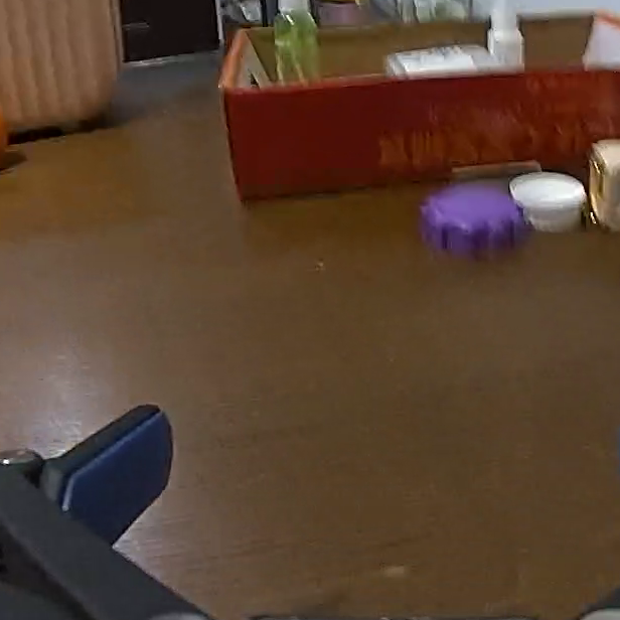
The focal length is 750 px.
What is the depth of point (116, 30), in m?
0.637
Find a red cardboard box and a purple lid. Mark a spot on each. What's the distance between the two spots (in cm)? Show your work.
Red cardboard box: pixel (475, 136), depth ≈ 45.8 cm
Purple lid: pixel (472, 221), depth ≈ 38.2 cm
Gap in the image plane ≈ 5.4 cm
Depth gap = 45.8 - 38.2 = 7.6 cm
Total distance = sqrt(gap in the image plane^2 + depth gap^2) = sqrt(5.4^2 + 7.6^2) = 9.3 cm
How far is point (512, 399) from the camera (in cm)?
27.2
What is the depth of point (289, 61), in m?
0.591
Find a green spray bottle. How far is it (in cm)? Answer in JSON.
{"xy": [296, 30], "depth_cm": 58.2}
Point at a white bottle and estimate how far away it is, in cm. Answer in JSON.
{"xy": [505, 30], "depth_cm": 60.7}
